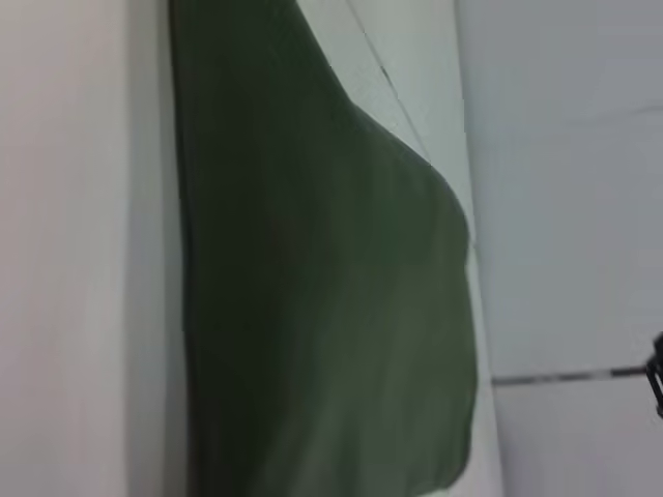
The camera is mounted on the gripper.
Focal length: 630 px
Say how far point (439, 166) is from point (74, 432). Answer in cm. 61.2 centimetres
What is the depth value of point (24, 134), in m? 0.156 metres
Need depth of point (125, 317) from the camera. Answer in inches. 7.1 inches
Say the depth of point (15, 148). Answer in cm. 15.2 centimetres
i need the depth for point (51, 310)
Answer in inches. 6.1 inches
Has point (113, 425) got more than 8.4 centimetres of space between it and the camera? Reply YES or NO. YES
